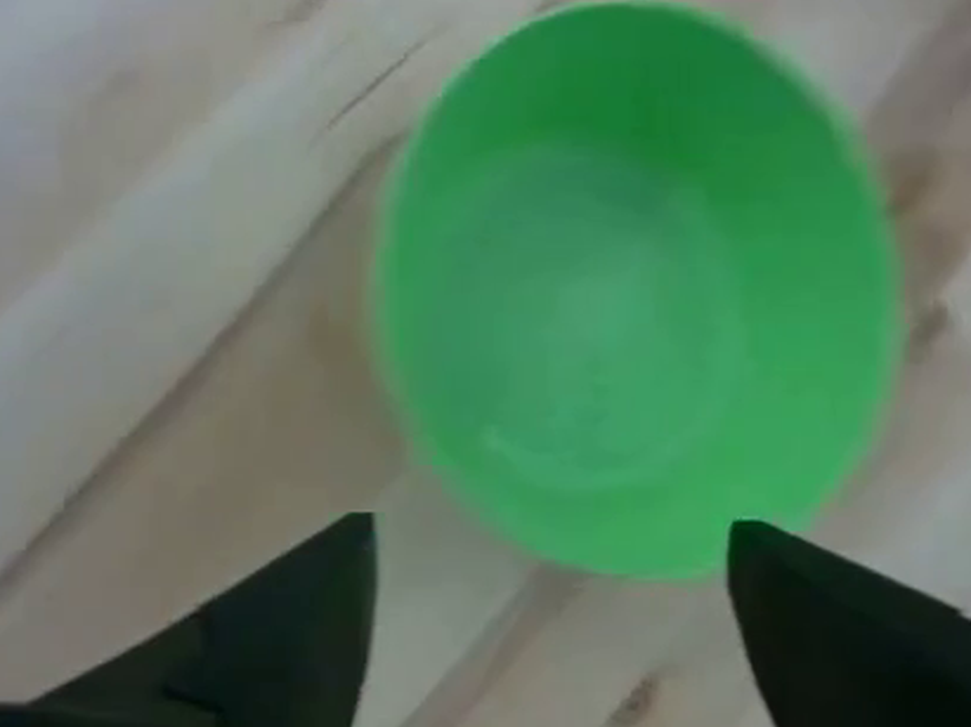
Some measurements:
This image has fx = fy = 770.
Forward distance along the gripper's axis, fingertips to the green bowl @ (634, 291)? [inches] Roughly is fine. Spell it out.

four inches

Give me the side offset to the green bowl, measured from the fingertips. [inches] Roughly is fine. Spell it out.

right: one inch

